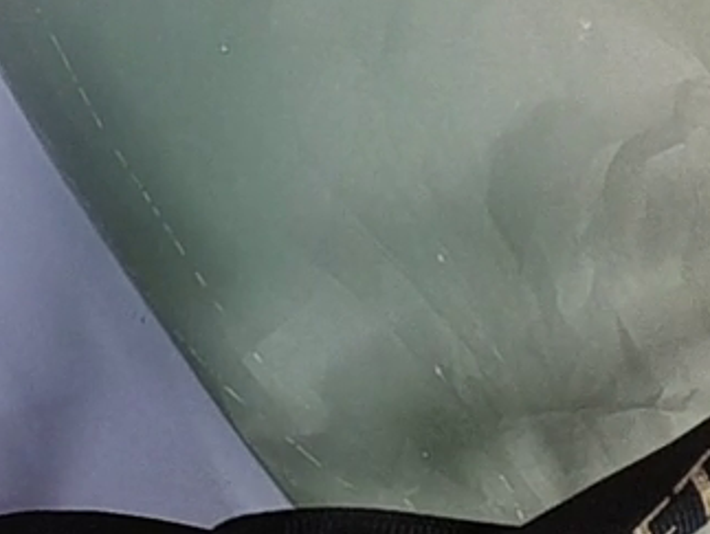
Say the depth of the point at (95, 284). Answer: 6.9 in or so.
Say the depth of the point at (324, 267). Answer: 6.6 in or so.
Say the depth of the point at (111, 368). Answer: 6.7 in or so.
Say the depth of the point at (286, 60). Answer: 6.6 in or so.
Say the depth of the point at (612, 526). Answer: 3.2 in or so.
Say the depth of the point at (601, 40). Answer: 7.1 in or so.
